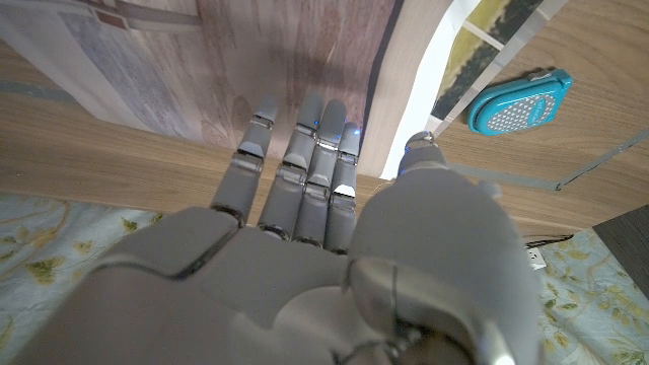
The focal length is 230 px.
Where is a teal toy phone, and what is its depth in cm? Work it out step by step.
Position in the image: (514, 106)
Opposite edges: (513, 81), (528, 127)
Span in the image = sqrt((528 - 513)^2 + (127 - 81)^2) = 48 px
Actual span ≈ 5.3 cm
Depth = focal length * actual span / span in the image = 230 * 5.3 / 48 = 25.4 cm
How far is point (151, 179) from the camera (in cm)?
39.0
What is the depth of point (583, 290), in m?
0.57
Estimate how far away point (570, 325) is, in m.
0.54
